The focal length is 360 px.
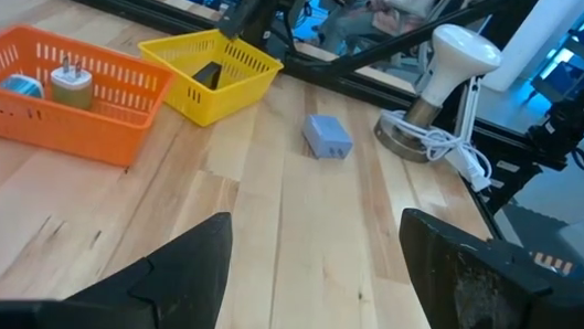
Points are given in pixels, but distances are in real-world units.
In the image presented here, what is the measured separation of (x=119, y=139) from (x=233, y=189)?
11.2cm

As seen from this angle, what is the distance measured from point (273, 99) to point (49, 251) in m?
0.345

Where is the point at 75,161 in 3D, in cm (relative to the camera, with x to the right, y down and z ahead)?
(-18.9, -0.2, 30.8)

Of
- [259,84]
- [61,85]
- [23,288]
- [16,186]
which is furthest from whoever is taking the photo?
[259,84]

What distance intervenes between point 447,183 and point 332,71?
0.261 meters

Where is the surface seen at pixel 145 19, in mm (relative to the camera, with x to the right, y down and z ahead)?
(-233, -230, 558)

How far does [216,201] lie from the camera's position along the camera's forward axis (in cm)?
33.1

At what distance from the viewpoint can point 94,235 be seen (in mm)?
263

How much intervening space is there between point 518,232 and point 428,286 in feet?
8.162

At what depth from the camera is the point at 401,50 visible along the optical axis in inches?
22.47

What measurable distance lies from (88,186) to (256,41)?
1.132 feet

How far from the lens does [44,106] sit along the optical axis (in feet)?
0.888

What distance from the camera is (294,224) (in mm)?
343

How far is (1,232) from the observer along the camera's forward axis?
24.0 cm

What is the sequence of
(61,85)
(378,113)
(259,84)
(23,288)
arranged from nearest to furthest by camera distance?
(23,288) → (61,85) → (259,84) → (378,113)

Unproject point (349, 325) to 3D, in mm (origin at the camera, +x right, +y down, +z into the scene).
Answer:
(45, 126, 280)

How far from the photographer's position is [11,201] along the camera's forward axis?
0.260m

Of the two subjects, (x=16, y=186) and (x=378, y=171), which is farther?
(x=378, y=171)

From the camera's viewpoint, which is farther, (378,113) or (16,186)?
(378,113)

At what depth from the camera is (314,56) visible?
701 mm

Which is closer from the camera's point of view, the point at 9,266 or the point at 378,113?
the point at 9,266

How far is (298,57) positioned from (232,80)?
0.520 ft

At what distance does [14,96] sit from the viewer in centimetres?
26.4
